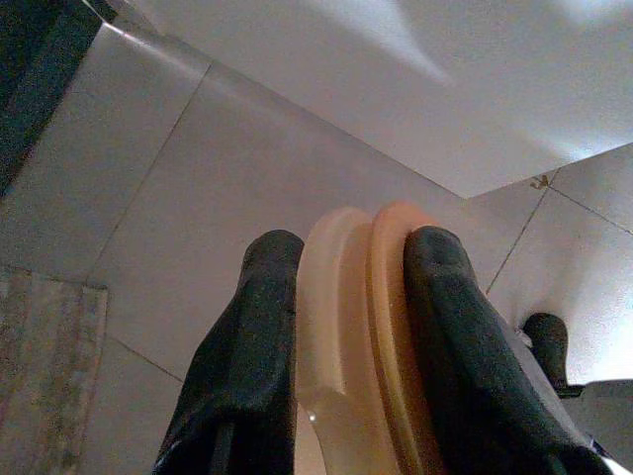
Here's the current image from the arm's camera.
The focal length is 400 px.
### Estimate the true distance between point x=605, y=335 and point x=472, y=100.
0.512 meters.

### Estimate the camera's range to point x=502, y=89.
0.327 meters.

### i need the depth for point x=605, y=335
0.644 meters.

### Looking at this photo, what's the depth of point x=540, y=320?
0.622 meters.

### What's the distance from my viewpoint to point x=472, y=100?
0.364 meters.

